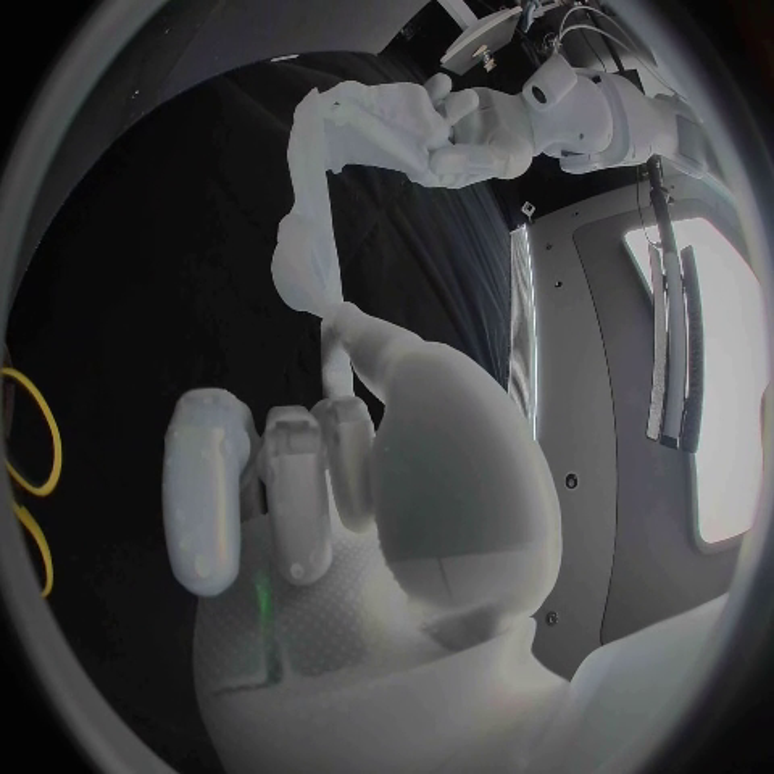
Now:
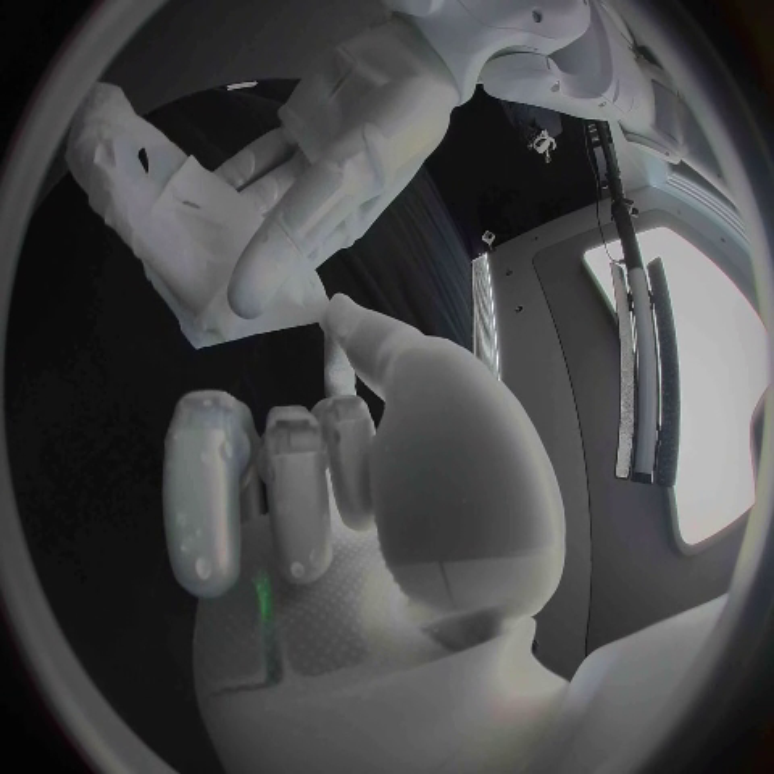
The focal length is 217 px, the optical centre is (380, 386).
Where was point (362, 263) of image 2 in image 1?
[412, 228]
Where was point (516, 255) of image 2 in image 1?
[556, 230]
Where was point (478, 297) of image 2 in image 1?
[516, 269]
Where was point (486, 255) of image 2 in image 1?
[525, 227]
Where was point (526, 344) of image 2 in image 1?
[564, 319]
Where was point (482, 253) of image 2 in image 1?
[521, 225]
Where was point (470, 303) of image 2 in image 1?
[508, 275]
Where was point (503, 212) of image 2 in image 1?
[543, 184]
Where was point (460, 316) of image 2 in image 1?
[499, 287]
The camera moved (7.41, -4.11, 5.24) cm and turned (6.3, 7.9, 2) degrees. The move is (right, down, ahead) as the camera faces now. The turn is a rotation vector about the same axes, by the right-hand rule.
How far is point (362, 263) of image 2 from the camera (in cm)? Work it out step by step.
In image 1: (412, 228)
Lens distortion: too large to triangulate
Estimated depth ≈ 86.6 cm
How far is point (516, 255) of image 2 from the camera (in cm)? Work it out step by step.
In image 1: (556, 230)
Lens distortion: too large to triangulate
Estimated depth ≈ 198.6 cm
